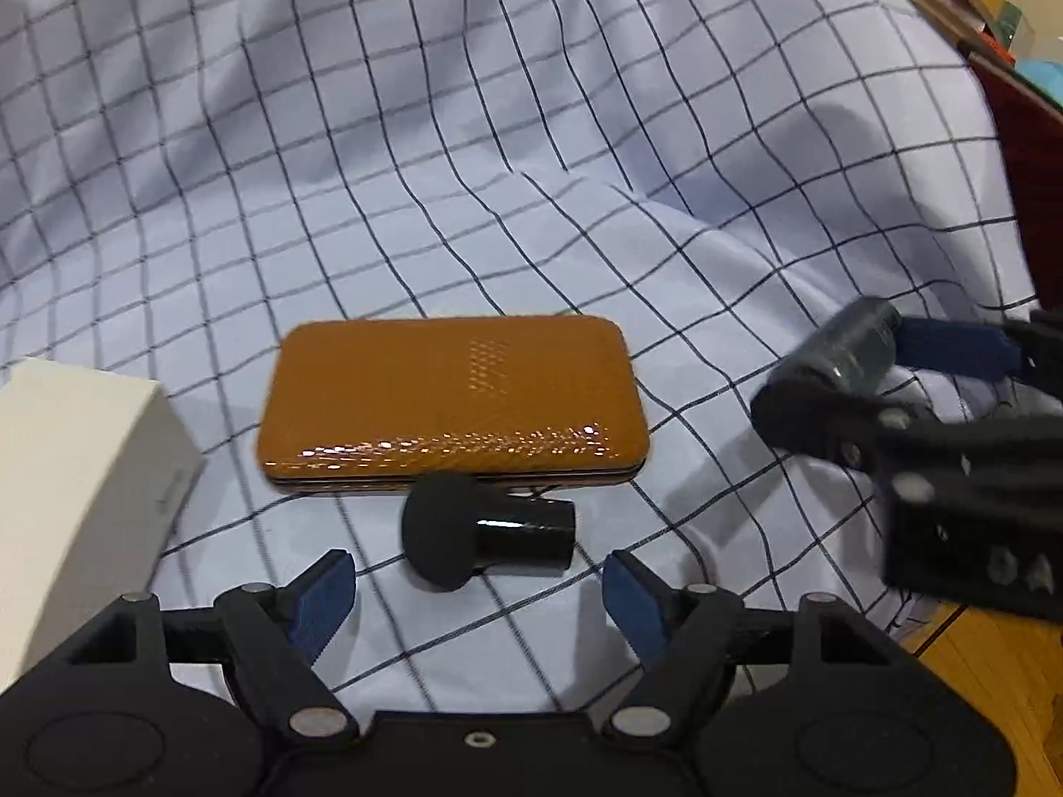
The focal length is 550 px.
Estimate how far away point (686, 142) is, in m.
0.267
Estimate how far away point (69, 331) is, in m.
0.251
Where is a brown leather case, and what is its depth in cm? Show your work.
Position in the image: (515, 400)
Edges: (266, 406), (638, 398)
Apparent size = √((638 − 266)² + (406 − 398)²) = 372 px
True size ≈ 14.5 cm
Depth = focal length × true size / apparent size = 550 × 14.5 / 372 = 21.4 cm
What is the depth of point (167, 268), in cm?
27.7
